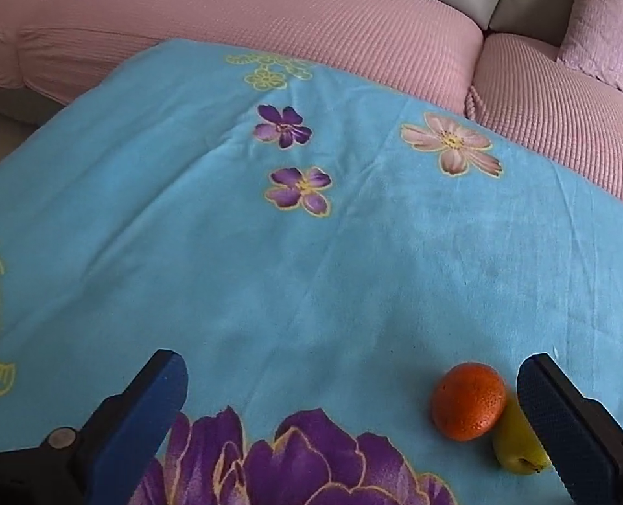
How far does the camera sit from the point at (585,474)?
64 mm.
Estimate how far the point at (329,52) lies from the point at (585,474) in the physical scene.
443 mm.
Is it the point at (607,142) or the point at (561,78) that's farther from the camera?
The point at (561,78).
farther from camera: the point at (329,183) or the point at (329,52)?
The point at (329,52).
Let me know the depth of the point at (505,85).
458 mm.
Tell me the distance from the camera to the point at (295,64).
336 mm.
